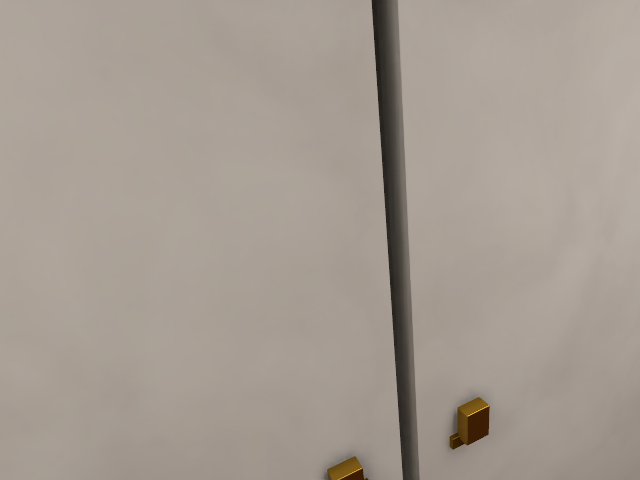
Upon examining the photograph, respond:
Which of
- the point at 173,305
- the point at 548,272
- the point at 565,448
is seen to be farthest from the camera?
the point at 565,448

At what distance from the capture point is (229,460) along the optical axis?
0.626 m

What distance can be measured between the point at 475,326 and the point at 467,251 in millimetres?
167

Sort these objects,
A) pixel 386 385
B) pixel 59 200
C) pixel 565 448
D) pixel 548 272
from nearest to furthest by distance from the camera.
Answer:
pixel 59 200 → pixel 386 385 → pixel 548 272 → pixel 565 448

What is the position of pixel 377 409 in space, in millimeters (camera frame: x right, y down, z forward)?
(107, 315, 725)

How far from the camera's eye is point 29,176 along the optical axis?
422 mm

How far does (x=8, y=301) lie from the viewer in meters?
0.446

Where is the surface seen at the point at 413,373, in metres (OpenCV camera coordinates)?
(0.178, 0.254, 0.743)

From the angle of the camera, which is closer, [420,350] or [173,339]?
[173,339]

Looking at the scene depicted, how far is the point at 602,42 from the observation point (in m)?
0.697

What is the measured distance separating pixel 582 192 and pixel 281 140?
0.640 metres

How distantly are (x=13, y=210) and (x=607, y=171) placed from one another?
1.001 m

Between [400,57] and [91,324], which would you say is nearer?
[91,324]

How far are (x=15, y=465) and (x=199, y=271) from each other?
33.5 centimetres

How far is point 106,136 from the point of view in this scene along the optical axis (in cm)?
44.0

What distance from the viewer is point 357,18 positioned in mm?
514

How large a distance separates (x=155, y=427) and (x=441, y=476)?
0.638 metres

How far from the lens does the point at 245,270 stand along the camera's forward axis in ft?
1.799

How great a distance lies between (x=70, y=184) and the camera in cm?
43.8

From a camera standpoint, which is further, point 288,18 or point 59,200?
point 288,18

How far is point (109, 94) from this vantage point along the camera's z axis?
1.410ft

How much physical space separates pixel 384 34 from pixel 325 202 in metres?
0.262

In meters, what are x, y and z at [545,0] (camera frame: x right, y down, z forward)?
(0.361, -0.383, 0.624)
